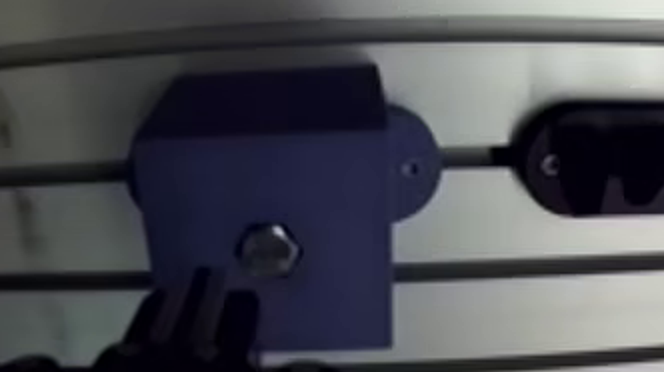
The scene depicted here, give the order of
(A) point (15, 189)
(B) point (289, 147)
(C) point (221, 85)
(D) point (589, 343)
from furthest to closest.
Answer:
(D) point (589, 343), (A) point (15, 189), (C) point (221, 85), (B) point (289, 147)

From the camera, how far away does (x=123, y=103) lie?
0.932 feet

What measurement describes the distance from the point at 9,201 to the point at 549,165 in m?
0.218

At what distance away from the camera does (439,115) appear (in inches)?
11.27

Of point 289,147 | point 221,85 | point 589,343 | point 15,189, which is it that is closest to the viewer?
point 289,147

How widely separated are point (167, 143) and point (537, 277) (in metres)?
0.173

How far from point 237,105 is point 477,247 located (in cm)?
12.0

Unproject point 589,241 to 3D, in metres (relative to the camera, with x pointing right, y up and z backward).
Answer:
(0.107, -0.022, -0.306)

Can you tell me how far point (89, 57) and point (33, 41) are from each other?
0.080 ft

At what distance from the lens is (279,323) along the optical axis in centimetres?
23.9

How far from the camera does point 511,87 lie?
0.921 ft

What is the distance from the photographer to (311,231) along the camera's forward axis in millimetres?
226

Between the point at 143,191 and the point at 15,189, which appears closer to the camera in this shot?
the point at 143,191

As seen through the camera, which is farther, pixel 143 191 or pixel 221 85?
pixel 221 85

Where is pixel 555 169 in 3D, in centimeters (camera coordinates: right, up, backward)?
(8.4, 0.7, -28.2)

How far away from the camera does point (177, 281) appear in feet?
0.761

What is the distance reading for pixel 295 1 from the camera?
10.57 inches

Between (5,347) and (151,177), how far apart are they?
0.169 meters

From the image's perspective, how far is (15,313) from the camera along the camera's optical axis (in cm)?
32.4

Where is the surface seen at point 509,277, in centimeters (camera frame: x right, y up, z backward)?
(7.4, -3.8, -31.4)

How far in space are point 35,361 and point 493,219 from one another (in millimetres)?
210

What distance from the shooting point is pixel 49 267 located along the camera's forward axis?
31.3cm

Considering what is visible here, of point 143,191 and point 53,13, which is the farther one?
point 53,13
